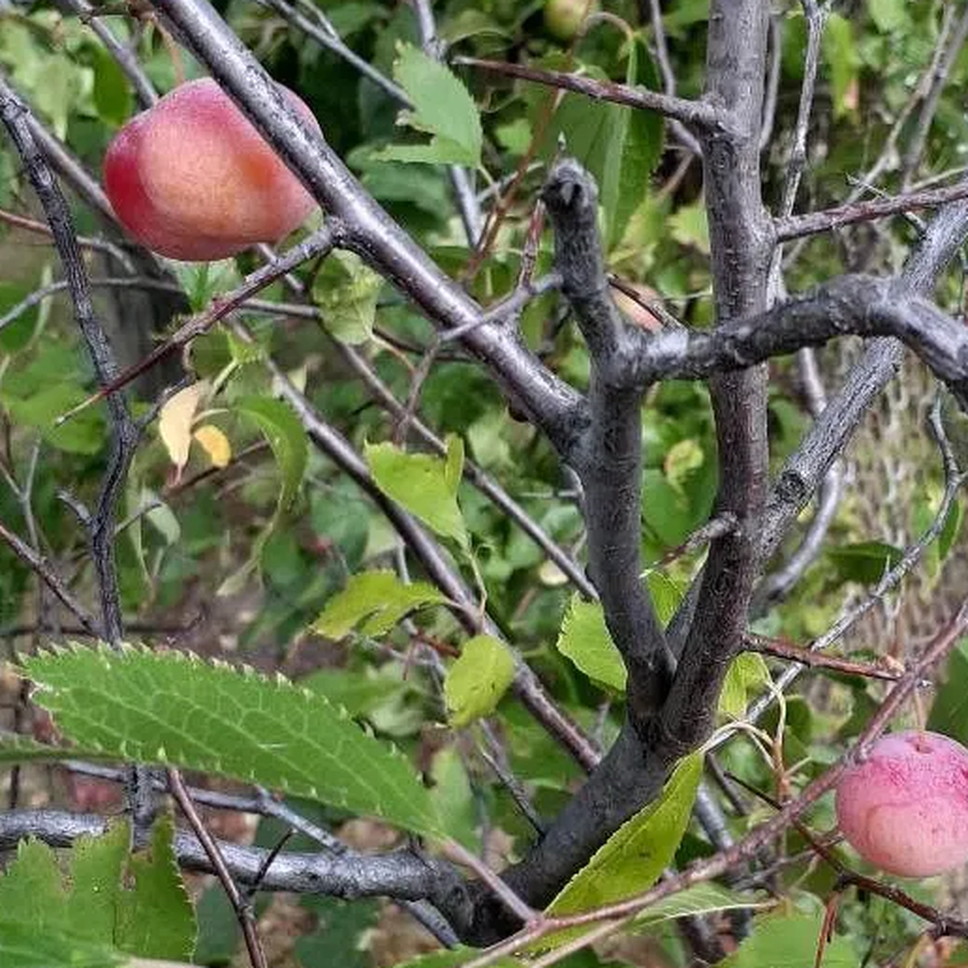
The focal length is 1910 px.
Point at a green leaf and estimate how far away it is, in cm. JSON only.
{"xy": [228, 730], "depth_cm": 29.3}
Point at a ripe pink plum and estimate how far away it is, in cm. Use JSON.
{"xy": [202, 177], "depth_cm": 42.7}
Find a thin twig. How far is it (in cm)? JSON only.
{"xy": [237, 908], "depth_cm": 39.4}
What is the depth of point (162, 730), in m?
0.290
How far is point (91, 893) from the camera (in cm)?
36.2
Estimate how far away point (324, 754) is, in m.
0.296
